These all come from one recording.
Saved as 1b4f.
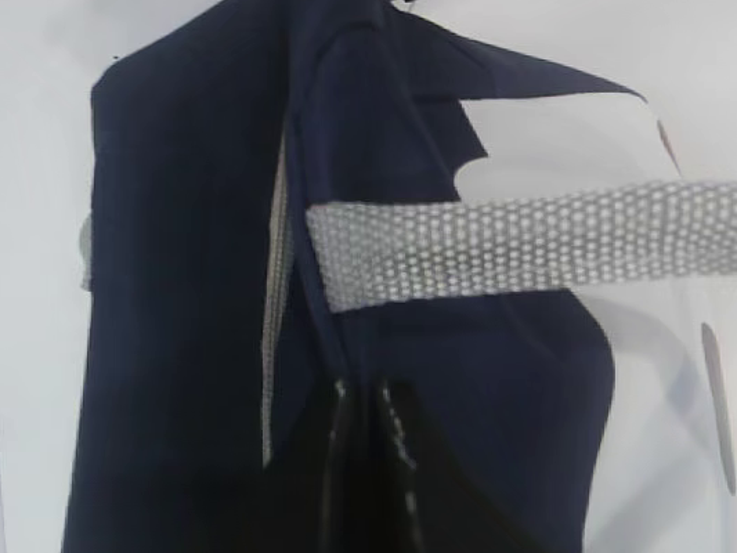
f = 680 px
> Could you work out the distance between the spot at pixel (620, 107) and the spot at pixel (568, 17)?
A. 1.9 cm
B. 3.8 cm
B
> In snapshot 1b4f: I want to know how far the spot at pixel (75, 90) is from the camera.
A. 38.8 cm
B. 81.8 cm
A
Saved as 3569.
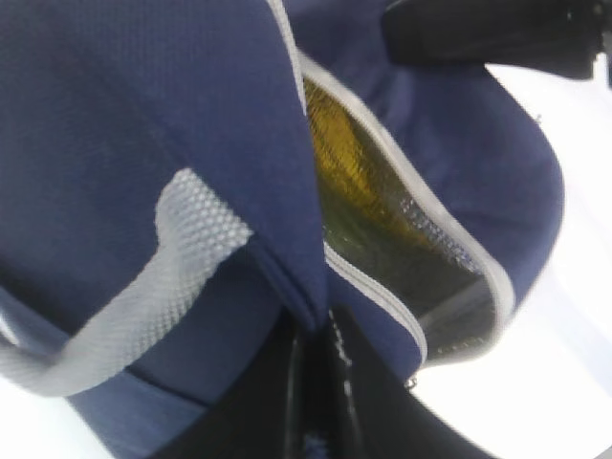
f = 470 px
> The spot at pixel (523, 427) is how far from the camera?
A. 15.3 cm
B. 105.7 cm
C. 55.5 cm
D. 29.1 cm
D
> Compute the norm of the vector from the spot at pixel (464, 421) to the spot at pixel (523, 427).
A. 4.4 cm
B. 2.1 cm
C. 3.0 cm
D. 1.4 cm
A
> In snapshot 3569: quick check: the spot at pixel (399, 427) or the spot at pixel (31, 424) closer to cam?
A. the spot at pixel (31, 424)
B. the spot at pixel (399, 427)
B
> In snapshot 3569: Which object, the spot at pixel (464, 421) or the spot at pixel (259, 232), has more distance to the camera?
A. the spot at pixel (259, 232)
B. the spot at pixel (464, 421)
B
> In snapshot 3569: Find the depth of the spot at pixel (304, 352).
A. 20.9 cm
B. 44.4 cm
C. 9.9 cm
C
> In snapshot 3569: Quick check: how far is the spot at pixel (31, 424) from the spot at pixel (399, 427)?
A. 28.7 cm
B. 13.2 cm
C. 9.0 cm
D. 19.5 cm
D
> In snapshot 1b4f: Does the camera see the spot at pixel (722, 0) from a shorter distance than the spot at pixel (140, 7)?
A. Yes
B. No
A
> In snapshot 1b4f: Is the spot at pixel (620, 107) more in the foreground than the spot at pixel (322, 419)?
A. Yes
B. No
B
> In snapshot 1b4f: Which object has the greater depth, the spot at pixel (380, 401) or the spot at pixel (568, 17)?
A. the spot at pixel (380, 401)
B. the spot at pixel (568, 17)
B
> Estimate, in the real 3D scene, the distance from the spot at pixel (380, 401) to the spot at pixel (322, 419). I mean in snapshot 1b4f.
1.1 cm
